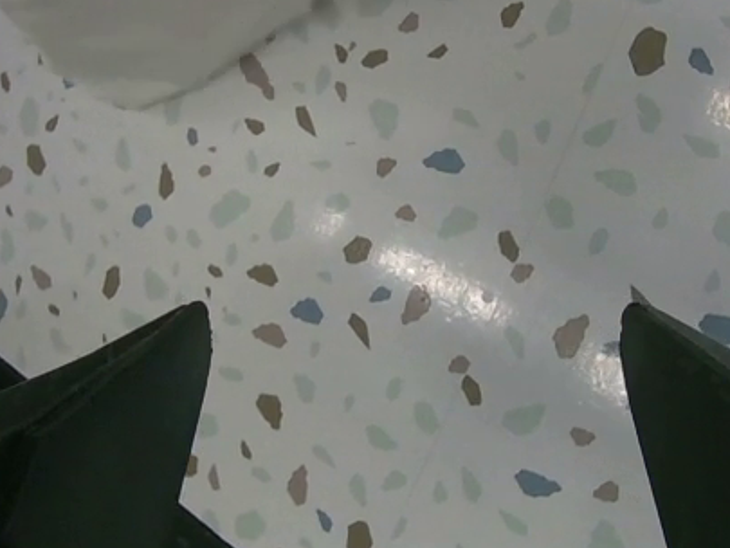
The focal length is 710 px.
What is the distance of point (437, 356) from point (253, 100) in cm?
16.1

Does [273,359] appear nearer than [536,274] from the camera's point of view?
No

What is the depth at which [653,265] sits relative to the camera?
0.274m

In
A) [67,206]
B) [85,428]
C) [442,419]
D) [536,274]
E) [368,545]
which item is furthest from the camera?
[67,206]

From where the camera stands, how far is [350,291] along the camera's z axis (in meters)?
0.344

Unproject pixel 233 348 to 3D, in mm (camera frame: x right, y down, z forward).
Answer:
(-69, 39, 382)

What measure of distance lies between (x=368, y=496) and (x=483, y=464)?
2.50 inches

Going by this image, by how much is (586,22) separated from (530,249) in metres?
0.097

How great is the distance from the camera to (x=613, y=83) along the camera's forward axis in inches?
10.87

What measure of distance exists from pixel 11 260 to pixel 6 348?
5.7 centimetres

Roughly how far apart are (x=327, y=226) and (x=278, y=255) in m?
0.033

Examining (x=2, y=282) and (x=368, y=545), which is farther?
(x=2, y=282)

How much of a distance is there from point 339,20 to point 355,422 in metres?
0.194

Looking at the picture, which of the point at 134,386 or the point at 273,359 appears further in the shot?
the point at 273,359

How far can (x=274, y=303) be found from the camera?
367mm

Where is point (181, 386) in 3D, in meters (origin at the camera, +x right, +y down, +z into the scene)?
(-0.033, 0.020, 0.133)

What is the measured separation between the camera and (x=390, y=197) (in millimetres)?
330

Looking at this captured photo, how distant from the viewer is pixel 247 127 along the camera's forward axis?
1.207 feet

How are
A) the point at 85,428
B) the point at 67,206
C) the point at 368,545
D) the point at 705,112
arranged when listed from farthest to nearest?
the point at 67,206, the point at 368,545, the point at 705,112, the point at 85,428

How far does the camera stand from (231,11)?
0.314m

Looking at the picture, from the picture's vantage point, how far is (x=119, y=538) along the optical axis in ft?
0.359

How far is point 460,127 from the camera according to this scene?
12.22 inches

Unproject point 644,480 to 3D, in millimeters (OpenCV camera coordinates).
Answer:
(113, 83, 282)
